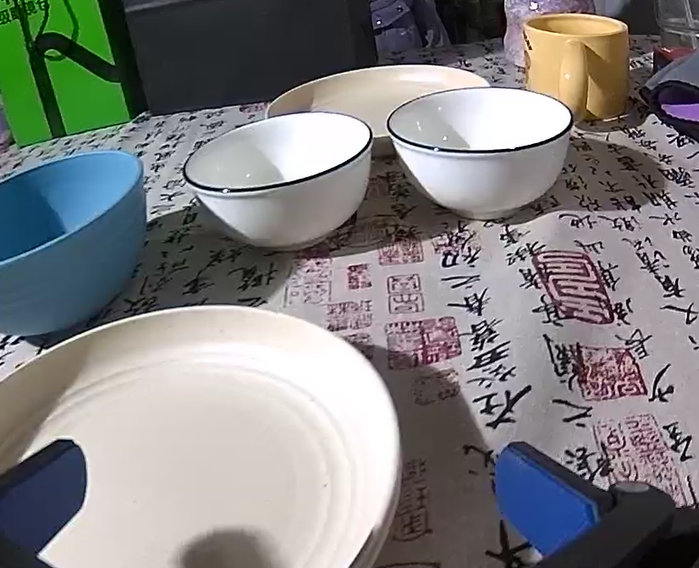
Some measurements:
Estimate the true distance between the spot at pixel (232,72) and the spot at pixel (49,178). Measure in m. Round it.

Straight line: 0.32 meters.

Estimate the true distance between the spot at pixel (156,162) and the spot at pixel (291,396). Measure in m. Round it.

Straight line: 0.39 meters.

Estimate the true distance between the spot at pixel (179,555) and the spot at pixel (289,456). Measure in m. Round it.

Straight line: 0.06 meters.

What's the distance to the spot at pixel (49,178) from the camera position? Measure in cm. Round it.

About 42 centimeters from the camera.

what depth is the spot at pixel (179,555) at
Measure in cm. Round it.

Roughly 21 centimeters.

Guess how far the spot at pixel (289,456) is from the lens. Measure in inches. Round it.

The camera is 10 inches from the spot at pixel (289,456).

